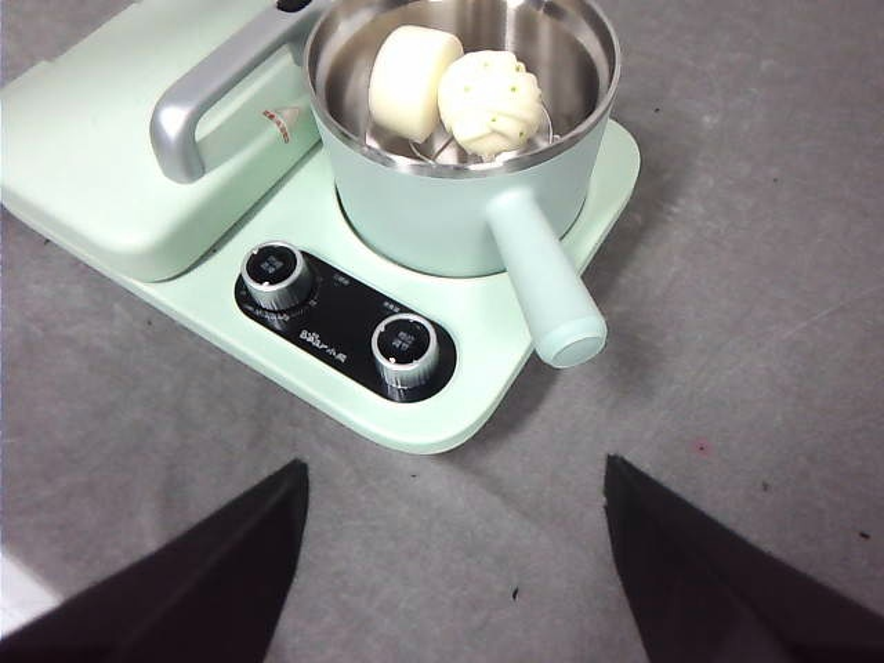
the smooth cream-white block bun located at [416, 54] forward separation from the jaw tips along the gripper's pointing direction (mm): 255
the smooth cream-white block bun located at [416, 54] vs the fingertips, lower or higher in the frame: higher
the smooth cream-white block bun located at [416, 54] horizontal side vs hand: left
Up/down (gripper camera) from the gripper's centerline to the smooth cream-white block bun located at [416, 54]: up
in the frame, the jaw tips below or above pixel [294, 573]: above
